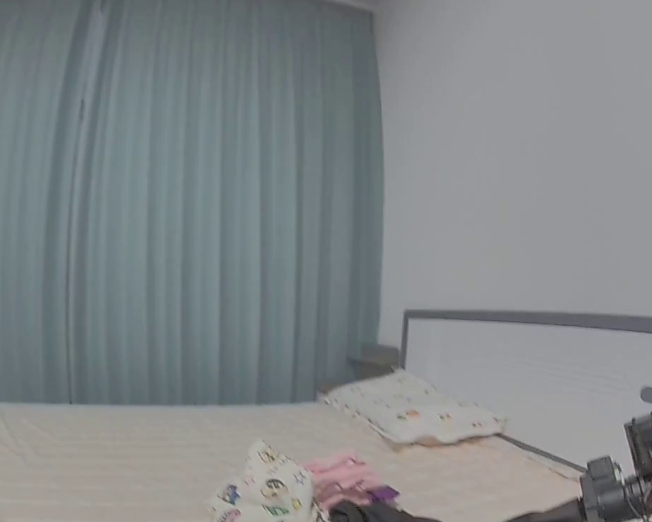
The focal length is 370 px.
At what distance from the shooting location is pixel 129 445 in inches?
34.27

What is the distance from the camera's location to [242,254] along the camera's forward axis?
6.269 ft

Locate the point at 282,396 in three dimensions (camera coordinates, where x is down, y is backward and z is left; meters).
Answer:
(0.729, -1.894, 0.226)

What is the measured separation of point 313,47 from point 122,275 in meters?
1.789

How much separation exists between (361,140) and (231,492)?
210.1 centimetres

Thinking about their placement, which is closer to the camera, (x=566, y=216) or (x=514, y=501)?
(x=514, y=501)

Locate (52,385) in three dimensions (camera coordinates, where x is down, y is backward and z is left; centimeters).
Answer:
(55.5, -142.9, 135.7)

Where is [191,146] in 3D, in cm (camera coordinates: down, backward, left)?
(-63.4, -189.9, 67.9)

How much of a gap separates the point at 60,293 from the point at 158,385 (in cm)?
69.4

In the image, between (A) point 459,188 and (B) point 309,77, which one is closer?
(A) point 459,188

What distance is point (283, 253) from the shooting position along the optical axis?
200.2 cm

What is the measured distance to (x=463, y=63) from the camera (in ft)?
5.448

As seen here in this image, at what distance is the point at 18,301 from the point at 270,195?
4.696 ft

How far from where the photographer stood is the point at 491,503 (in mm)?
705

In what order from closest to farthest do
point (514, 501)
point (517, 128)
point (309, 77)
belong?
point (514, 501) < point (517, 128) < point (309, 77)

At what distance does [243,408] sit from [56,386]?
998 mm

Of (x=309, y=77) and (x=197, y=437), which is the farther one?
(x=309, y=77)

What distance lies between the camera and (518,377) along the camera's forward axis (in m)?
1.165

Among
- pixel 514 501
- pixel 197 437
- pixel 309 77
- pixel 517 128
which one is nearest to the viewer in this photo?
pixel 514 501

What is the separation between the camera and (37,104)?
161.7 cm

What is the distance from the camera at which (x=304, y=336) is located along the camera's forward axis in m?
2.004

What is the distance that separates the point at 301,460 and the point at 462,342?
859 millimetres

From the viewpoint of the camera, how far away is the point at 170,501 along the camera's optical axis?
1.956 ft
